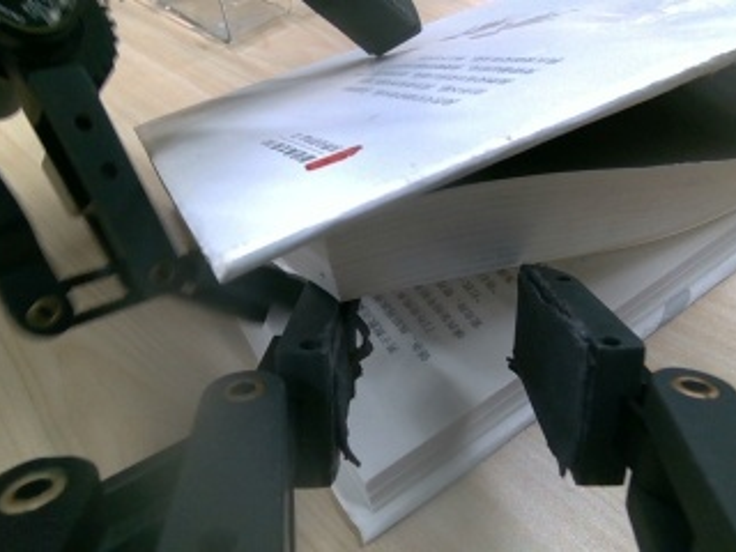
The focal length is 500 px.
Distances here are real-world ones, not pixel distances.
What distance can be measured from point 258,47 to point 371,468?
0.810 feet

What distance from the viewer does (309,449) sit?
71 millimetres

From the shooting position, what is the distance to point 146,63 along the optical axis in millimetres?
274

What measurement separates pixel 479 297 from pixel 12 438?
0.14m

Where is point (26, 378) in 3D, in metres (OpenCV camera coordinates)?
(-0.107, 0.032, 0.162)

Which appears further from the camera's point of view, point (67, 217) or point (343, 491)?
point (67, 217)

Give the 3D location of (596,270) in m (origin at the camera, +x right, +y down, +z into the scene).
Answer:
(0.060, -0.002, 0.127)

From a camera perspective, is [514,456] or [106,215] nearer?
[106,215]

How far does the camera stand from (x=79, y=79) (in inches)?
4.17

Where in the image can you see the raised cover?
[504,104]

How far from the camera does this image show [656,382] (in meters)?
0.07

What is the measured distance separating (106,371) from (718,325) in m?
0.20

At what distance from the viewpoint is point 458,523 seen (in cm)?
12.8

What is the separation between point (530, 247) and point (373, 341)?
2.03 inches

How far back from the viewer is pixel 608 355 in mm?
67

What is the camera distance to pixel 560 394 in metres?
0.08

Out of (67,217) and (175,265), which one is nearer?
(175,265)

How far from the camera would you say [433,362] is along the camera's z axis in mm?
118
